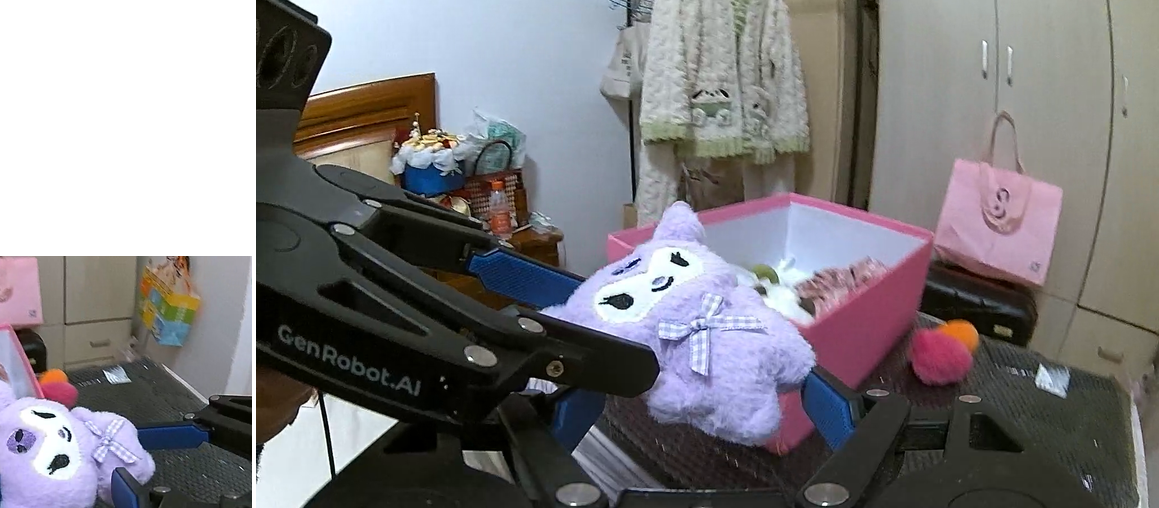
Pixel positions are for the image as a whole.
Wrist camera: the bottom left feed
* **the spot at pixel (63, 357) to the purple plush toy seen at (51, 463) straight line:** 1.299 meters
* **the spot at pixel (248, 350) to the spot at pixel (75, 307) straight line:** 0.729 meters
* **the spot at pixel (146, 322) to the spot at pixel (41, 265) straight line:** 0.461 meters
